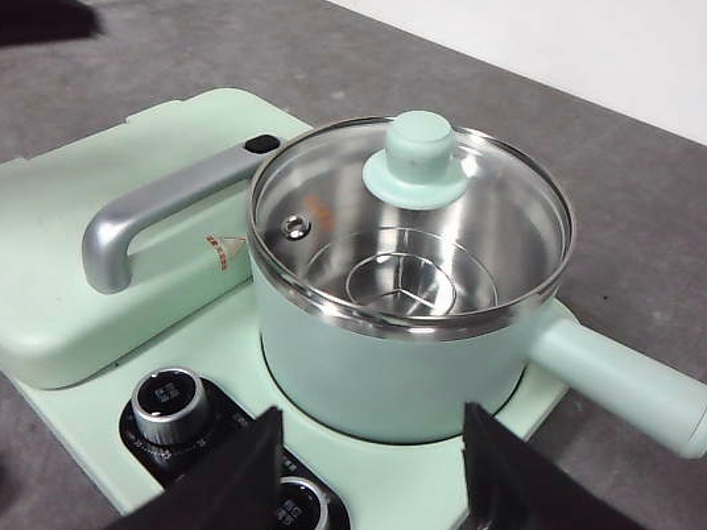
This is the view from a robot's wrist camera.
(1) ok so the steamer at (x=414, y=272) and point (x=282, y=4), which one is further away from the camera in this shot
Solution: Point (x=282, y=4)
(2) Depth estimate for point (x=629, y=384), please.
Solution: 250 mm
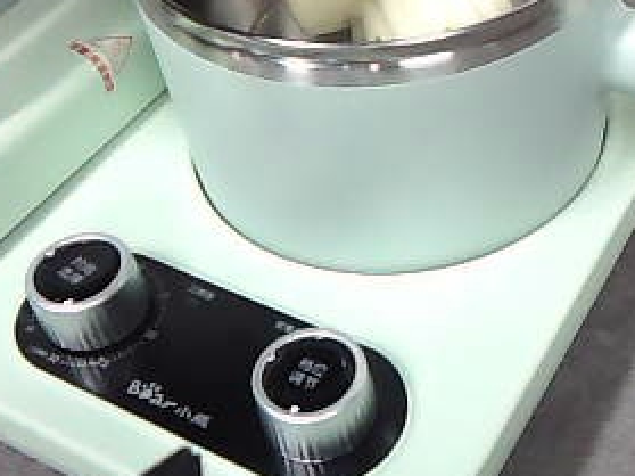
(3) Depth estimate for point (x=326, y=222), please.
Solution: 320 mm
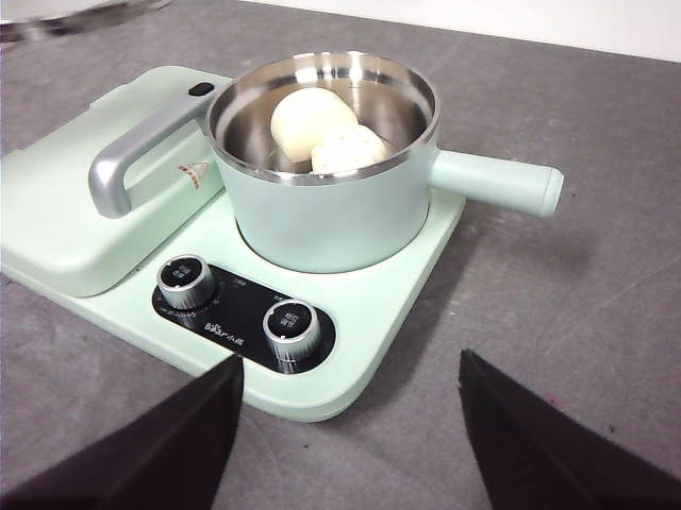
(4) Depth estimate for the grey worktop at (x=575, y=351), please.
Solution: 342 mm
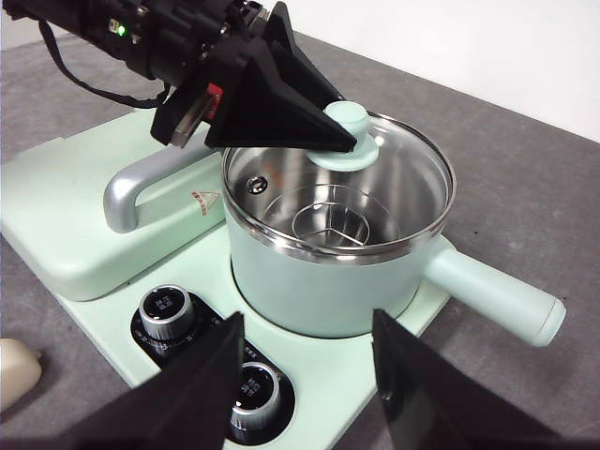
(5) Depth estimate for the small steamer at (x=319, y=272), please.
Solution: 244 mm
